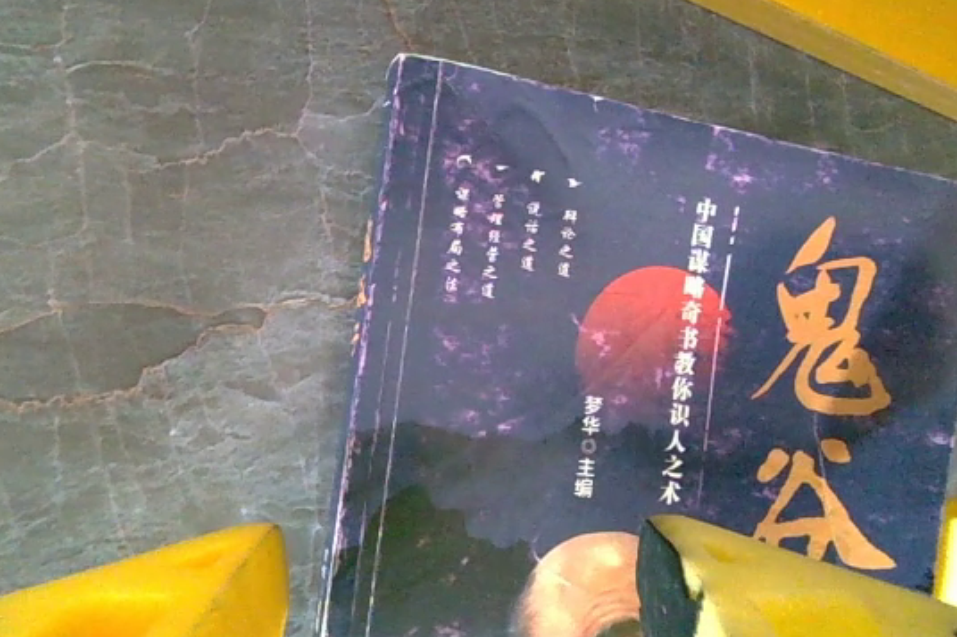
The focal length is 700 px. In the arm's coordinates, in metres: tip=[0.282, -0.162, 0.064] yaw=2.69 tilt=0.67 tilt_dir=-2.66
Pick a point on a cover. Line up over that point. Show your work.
Cover: at (657, 348)
Going straight down, the gripper lands at: (372, 499)
Offset right in the image ≈ 0.063 m
Offset up in the image ≈ 0.026 m
Image right, in the arm's axes = (cos(yaw), sin(yaw)) = (cos(2.69), sin(2.69)) = (-0.900, 0.436)
Image up, in the arm's axes = (-sin(yaw), cos(yaw)) = (-0.436, -0.900)
Move = offset right × image right + offset up × image up = 0.063 × (-0.900, 0.436) + 0.026 × (-0.436, -0.900) = (-0.068, 0.004) m
New position = tip + move = (0.282, -0.162) + (-0.068, 0.004) = (0.214, -0.158) m
Distance to move = √((-0.068)² + 0.004²) = 0.068 m
Already lined up (within 0.02 m)? 0.068 ≥ 0.02, so no
